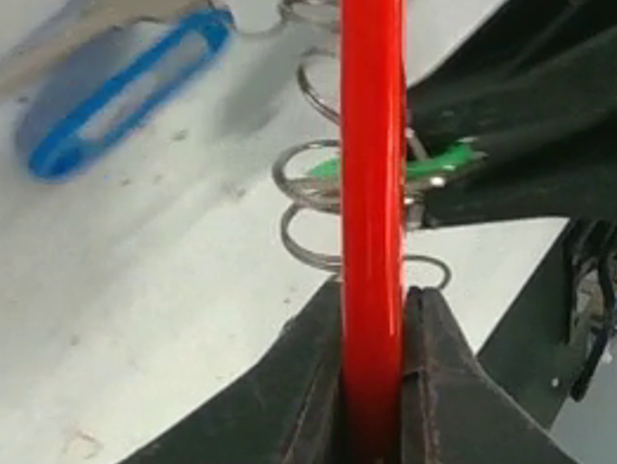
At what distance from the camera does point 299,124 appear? 28.0 centimetres from the camera.
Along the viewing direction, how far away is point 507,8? About 24.0 centimetres from the camera.
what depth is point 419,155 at That's 22.0 centimetres.
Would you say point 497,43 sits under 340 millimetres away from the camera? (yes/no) yes
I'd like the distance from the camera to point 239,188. Roughly 26.6 centimetres from the viewpoint.
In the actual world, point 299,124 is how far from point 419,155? About 6.7 centimetres, straight-line.
